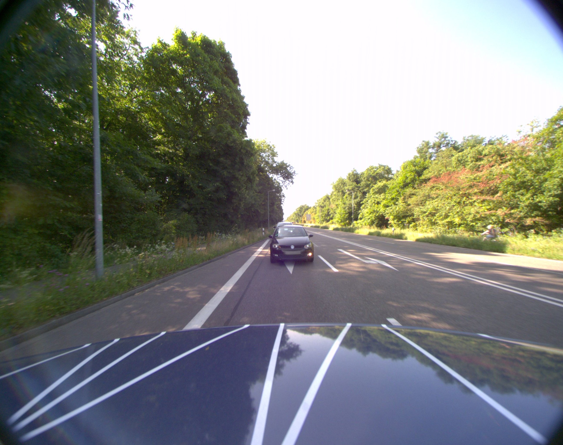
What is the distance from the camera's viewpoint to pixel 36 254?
6155mm

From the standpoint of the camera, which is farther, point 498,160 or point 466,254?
point 498,160

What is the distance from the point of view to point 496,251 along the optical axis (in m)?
10.5

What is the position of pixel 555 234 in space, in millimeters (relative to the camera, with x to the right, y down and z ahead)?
(17629, 652, 12762)

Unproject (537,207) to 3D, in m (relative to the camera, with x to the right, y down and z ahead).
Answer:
(20.02, -1.32, 15.56)

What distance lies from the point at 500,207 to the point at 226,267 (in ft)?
68.8

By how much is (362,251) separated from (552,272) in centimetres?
628

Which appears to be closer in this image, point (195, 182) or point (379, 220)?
point (195, 182)

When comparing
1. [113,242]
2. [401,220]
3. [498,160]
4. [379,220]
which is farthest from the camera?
[379,220]

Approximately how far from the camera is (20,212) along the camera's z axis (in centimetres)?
572

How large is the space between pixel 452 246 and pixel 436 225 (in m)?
9.96

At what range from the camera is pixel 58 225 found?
6860 millimetres

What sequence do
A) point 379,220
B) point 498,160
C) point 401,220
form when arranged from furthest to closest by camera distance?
point 379,220 → point 401,220 → point 498,160

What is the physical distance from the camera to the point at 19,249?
5.86 metres

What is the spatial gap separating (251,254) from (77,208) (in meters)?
7.17

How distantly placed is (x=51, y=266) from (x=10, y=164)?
11.0 feet

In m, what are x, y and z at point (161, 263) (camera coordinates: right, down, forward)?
(-3.37, 1.07, 5.49)

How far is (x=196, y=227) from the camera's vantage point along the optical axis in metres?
15.5

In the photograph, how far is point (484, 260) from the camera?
8.74 m

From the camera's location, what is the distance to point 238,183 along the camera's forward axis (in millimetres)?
16633

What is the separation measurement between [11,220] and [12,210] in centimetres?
37

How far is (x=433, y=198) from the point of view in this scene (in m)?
25.6

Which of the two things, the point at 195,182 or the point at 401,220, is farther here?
the point at 401,220
